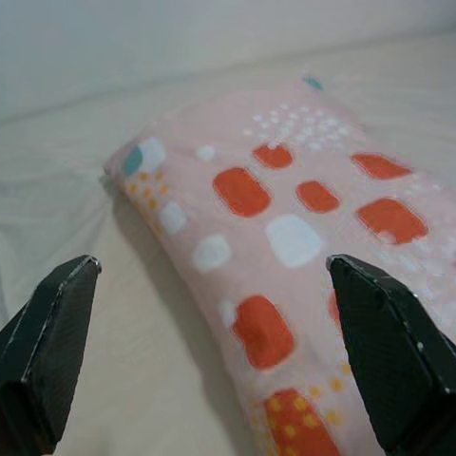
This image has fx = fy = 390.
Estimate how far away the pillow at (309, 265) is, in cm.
41.4
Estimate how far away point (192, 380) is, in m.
0.437
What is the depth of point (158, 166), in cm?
49.6
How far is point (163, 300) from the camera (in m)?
0.502
